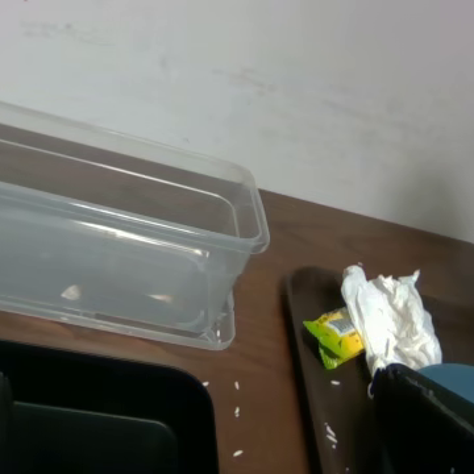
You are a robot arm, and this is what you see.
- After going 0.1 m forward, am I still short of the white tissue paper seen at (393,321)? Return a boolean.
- true
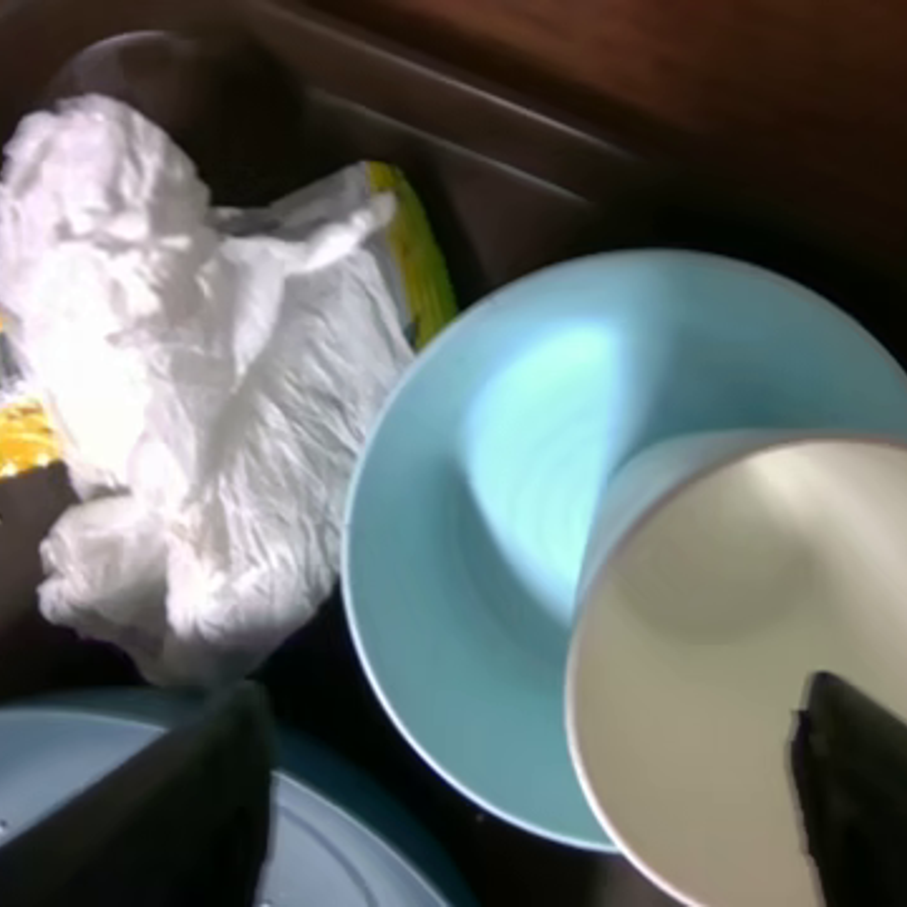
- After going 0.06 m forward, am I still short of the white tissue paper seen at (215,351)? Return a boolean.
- true
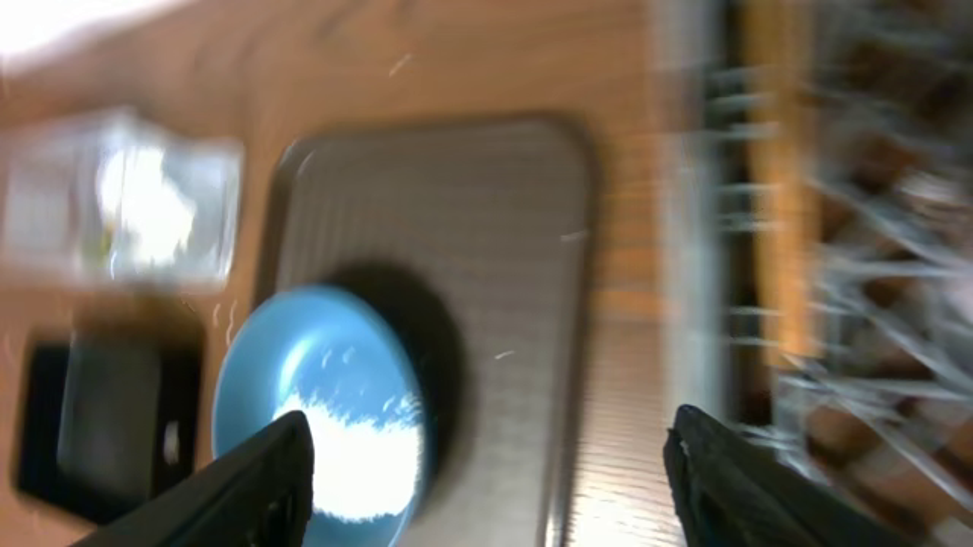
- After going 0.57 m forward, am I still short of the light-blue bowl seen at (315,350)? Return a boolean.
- false
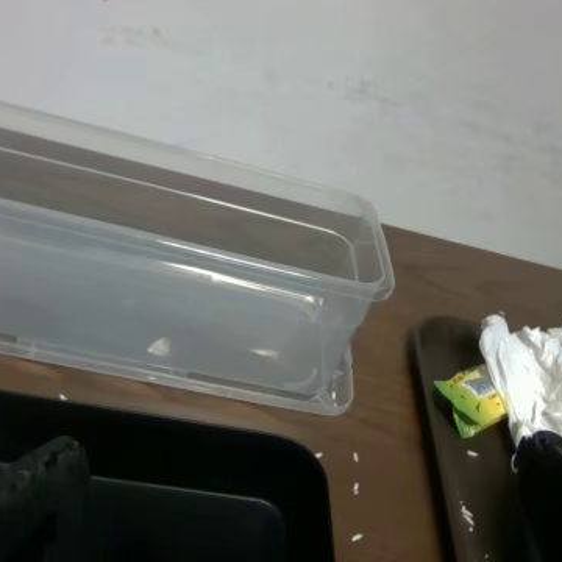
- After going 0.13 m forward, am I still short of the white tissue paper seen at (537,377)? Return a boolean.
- true
